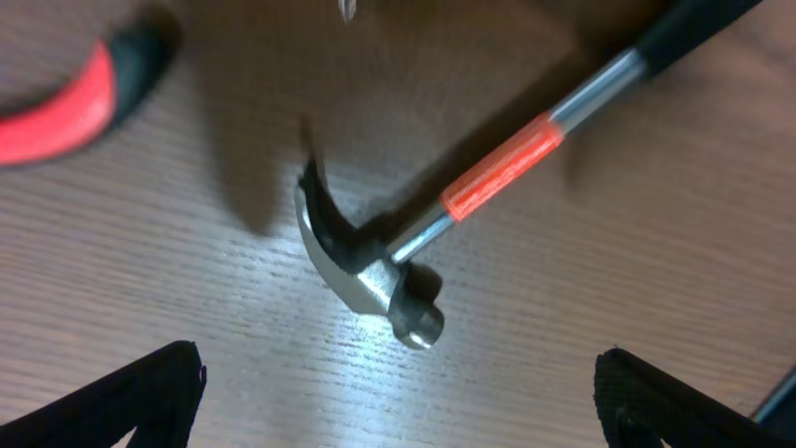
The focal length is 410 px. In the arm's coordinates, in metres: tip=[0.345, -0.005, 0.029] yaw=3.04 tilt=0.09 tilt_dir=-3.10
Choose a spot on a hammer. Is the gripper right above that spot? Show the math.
Hammer: at (363, 265)
Where the gripper would land: (390, 298)
Error right in the image ≈ -0.007 m
Error up in the image ≈ 0.010 m
Image right, in the arm's axes = (cos(yaw), sin(yaw)) = (cos(3.04), sin(3.04)) = (-0.995, 0.101)
Image up, in the arm's axes = (-sin(yaw), cos(yaw)) = (-0.101, -0.995)
Move = error right × image right + error up × image up = -0.007 × (-0.995, 0.101) + 0.010 × (-0.101, -0.995) = (0.006, -0.011) m
Target = tip + move = (0.345, -0.005) + (0.006, -0.011) = (0.351, -0.016) m
Distance to move = √(0.006² + (-0.011)²) = 0.013 m
Lined up (within 0.02 m)? 0.013 < 0.02, so yes
